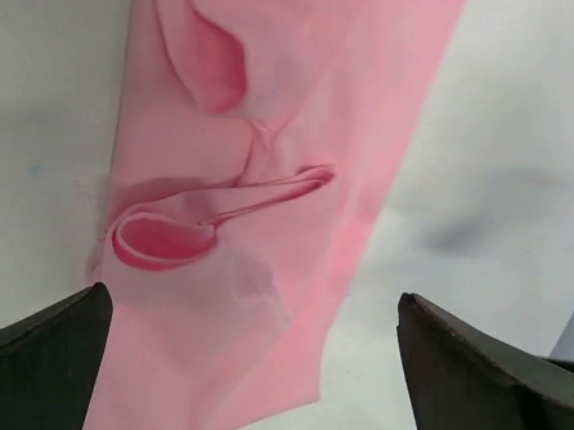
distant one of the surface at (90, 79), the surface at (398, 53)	The surface at (398, 53).
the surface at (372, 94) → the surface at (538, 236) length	31.9 centimetres.
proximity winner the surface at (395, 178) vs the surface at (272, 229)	The surface at (272, 229).
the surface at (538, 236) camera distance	53.5 centimetres.
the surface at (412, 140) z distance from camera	35.7 centimetres.
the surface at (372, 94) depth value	31.7 centimetres.
